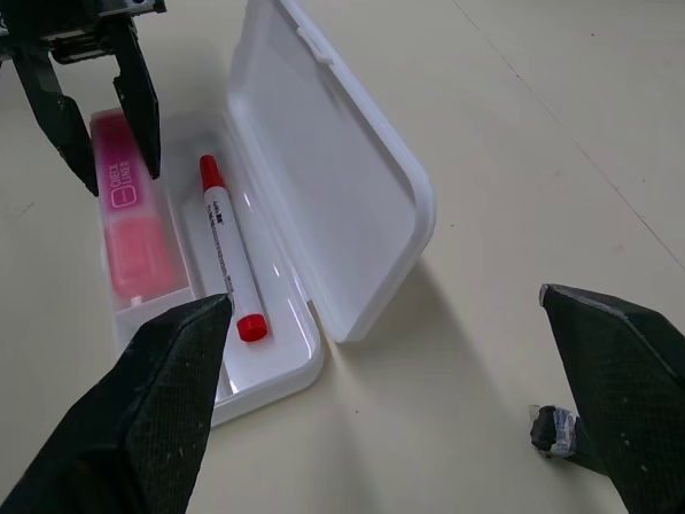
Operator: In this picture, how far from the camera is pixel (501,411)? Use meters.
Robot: 0.195m.
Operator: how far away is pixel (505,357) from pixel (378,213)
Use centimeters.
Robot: 9.8cm.
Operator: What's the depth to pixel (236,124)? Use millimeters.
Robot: 282mm.
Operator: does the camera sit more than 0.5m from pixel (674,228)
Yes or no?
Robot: No.
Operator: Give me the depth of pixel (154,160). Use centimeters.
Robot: 23.5cm.
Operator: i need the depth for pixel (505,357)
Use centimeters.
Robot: 20.9cm.
